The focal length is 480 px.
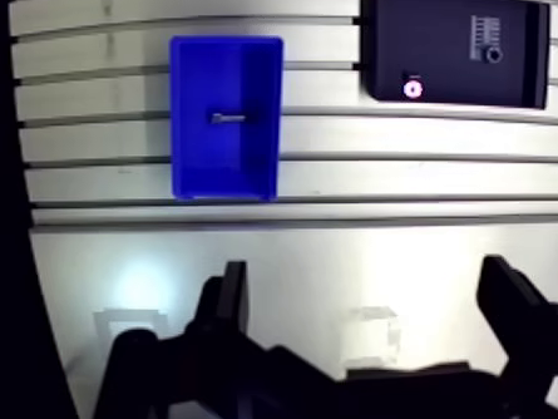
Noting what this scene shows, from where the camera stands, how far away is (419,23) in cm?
47.5

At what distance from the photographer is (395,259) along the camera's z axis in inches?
22.20

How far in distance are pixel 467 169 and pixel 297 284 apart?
0.801 ft

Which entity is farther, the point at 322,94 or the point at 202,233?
the point at 202,233

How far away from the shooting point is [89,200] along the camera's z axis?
532mm

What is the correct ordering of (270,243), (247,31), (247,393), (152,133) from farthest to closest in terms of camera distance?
1. (270,243)
2. (152,133)
3. (247,31)
4. (247,393)

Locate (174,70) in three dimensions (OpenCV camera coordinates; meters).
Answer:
(-0.095, -0.127, 0.422)

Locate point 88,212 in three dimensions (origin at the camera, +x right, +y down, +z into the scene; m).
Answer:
(-0.226, 0.003, 0.540)

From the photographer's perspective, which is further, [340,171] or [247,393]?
[340,171]

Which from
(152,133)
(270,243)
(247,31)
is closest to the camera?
(247,31)

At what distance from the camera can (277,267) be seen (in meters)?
0.560

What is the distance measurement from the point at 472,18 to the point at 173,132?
0.343 meters

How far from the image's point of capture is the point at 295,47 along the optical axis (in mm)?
485

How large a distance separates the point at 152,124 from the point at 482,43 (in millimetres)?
377

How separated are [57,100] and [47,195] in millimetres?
114

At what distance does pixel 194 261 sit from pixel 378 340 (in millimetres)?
257

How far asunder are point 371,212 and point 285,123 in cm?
14.5

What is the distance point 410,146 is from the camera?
0.528 meters

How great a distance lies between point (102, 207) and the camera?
0.539 metres

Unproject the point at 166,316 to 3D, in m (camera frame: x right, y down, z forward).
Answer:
(-0.139, 0.132, 0.571)

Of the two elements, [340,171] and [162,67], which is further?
[340,171]

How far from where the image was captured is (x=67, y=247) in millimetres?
540

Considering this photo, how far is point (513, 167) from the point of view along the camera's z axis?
540 mm
